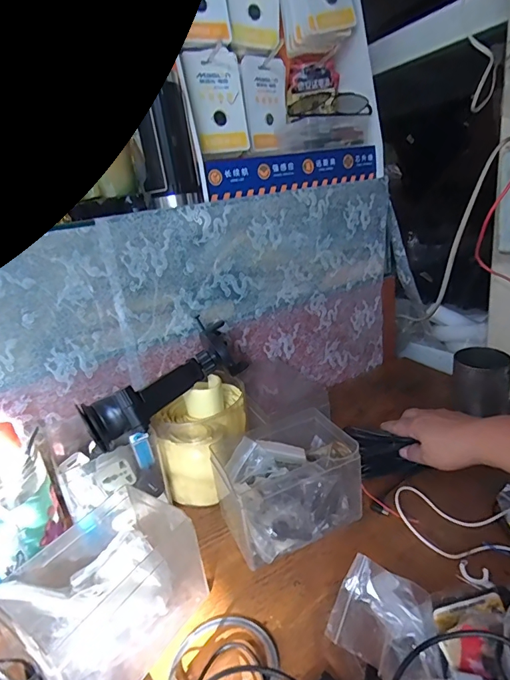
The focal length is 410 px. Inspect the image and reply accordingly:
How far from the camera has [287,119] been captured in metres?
0.648

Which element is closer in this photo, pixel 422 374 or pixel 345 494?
pixel 345 494

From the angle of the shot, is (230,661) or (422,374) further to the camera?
(422,374)

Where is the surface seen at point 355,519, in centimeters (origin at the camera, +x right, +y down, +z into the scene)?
(10.8, 19.4, 44.6)

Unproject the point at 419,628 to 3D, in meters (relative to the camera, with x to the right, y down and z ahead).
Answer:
(0.126, 0.221, 0.318)

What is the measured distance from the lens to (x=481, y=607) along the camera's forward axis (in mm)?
328

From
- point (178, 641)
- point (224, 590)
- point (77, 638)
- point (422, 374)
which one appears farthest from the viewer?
point (422, 374)

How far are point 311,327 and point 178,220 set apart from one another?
0.272 meters

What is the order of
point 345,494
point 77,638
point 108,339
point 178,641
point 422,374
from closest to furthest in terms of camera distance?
point 77,638 < point 178,641 < point 345,494 < point 108,339 < point 422,374

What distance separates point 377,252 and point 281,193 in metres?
0.209

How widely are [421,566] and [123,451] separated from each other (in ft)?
1.060

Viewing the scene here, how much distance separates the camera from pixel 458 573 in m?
0.377

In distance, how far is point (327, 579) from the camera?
1.272 feet

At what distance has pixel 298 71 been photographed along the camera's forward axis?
67.0 cm

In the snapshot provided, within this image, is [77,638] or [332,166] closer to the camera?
[77,638]

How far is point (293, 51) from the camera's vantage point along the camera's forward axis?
65.8 centimetres

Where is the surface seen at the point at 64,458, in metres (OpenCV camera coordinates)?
(-0.238, 0.148, 0.517)

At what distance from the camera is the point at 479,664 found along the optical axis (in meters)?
0.295

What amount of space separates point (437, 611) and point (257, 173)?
538mm

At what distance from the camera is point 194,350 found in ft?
1.880

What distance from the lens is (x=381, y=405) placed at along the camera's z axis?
0.639m

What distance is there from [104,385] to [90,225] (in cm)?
19.6

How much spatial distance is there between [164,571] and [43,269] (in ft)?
1.117
